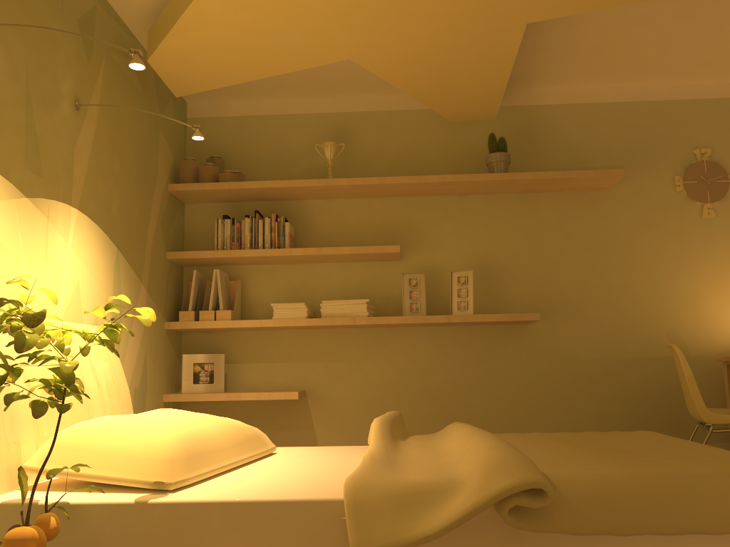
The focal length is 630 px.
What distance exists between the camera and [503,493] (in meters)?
1.40

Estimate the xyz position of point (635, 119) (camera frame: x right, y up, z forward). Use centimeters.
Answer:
(167, 95, 391)

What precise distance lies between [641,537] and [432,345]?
2.28 metres

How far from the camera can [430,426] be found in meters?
3.69

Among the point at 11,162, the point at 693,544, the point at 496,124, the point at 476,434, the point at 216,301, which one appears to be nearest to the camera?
the point at 693,544

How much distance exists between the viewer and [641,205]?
3.83 metres

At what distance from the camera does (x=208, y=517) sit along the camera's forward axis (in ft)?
5.10

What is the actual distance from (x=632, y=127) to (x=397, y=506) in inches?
127

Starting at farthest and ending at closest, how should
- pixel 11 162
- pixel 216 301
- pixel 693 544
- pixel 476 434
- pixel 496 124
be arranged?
pixel 496 124 → pixel 216 301 → pixel 11 162 → pixel 476 434 → pixel 693 544

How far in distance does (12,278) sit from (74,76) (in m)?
0.94

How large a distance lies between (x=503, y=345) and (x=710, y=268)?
1.31 meters

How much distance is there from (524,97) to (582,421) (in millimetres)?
1996

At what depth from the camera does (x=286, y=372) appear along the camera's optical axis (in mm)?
3773

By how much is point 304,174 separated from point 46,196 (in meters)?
1.82

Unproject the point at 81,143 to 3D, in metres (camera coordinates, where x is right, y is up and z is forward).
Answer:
(-1.18, 0.54, 2.63)

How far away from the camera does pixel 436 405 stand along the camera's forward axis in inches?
146

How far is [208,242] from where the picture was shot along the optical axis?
391cm

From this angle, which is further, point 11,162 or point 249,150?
point 249,150

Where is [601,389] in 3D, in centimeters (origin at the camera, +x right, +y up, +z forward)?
(138, -67, 368)

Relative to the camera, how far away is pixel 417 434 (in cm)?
369

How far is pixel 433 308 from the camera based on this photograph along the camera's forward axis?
3.79 m

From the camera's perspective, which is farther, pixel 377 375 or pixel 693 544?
pixel 377 375

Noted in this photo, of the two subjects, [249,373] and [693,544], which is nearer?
[693,544]
